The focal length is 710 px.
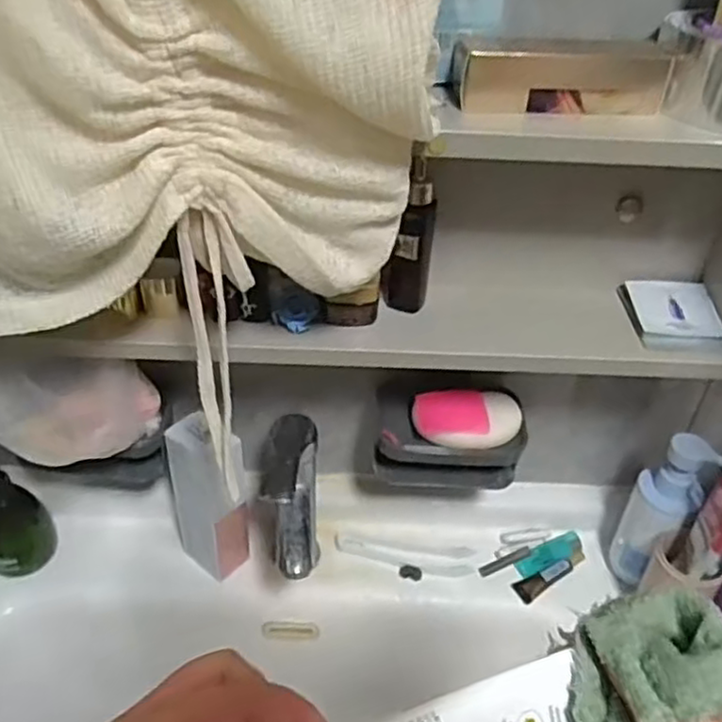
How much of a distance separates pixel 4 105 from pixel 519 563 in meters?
0.607

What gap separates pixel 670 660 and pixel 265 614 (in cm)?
51.9

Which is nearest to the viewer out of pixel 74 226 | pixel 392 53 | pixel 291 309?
pixel 392 53

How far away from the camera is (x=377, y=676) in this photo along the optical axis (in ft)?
2.323

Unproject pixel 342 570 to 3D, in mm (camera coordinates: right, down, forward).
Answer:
(-19, 212, 720)

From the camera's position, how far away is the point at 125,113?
0.360m

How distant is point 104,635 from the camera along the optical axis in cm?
69.6

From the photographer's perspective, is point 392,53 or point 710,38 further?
point 710,38

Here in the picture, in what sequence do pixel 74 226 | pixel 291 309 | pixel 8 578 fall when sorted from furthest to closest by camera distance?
pixel 8 578 → pixel 291 309 → pixel 74 226

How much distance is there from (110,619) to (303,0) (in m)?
0.611

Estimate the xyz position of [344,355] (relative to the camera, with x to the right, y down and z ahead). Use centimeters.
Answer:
(-1.3, -0.4, 54.3)

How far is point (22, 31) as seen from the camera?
332 millimetres

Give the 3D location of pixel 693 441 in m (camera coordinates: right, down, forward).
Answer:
(0.291, 0.071, 0.626)

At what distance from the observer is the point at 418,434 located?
629 millimetres

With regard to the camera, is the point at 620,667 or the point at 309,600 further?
the point at 309,600

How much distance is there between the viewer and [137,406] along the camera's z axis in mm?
599

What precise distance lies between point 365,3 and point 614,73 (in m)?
0.193

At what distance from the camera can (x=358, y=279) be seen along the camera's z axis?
0.448 m

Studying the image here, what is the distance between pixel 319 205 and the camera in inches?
15.98

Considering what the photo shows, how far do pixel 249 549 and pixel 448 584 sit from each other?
0.204 meters

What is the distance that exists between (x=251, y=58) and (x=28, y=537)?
1.791 feet

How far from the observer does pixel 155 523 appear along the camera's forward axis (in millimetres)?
758

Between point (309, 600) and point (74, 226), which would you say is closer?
point (74, 226)
